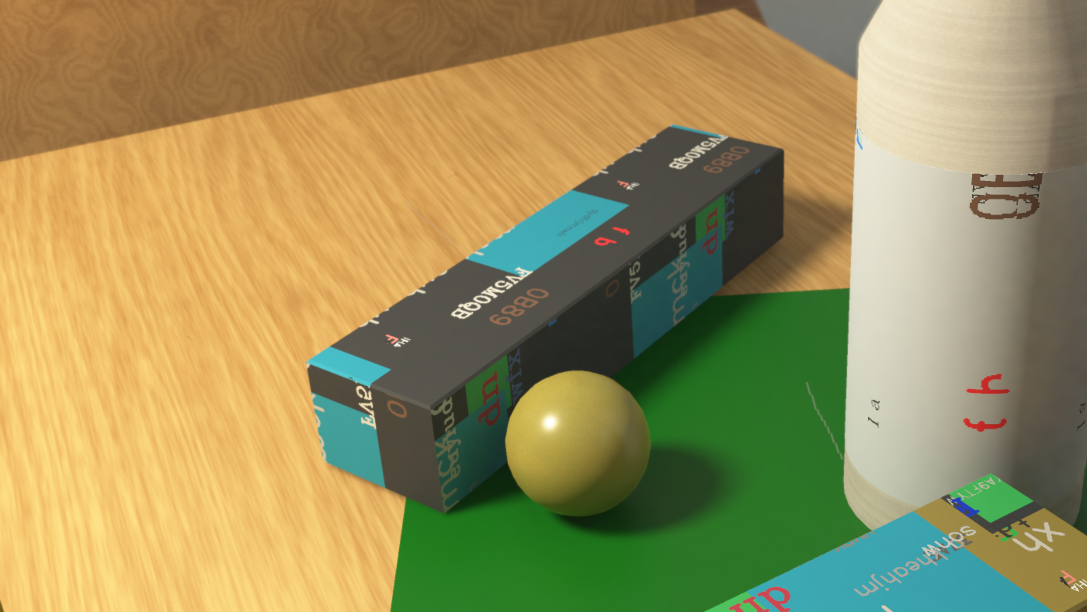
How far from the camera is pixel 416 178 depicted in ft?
2.044

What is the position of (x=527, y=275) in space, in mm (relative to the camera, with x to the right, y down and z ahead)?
(-5, -9, 464)

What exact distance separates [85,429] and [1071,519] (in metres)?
0.296

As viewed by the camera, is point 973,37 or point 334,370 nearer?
point 973,37

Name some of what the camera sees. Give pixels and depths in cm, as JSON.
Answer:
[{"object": "ball", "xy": [578, 443], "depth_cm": 39.3}]

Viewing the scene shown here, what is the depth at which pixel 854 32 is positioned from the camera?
2.803 meters

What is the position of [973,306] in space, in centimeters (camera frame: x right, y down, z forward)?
(10.1, 0.0, 35.2)

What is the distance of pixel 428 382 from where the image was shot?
41.5cm

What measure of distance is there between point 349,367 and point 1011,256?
183mm

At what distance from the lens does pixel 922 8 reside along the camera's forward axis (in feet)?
1.097

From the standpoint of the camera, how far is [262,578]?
0.406 meters

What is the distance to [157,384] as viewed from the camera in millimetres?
497

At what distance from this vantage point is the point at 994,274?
34.7 cm

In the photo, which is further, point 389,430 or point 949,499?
point 389,430

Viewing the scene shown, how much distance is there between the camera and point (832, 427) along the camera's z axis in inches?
17.54

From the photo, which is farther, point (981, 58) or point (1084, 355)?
point (1084, 355)

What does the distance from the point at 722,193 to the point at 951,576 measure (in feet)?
0.660

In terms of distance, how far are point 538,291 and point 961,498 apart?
0.492 ft
